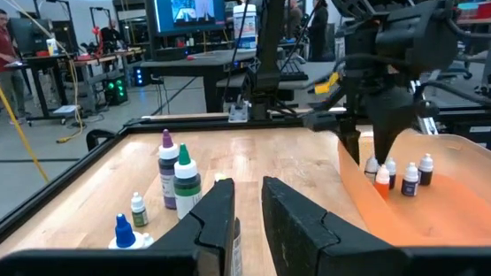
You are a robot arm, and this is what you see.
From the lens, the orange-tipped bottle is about 425 millimeters away.
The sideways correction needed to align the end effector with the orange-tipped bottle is 233 millimeters to the right.
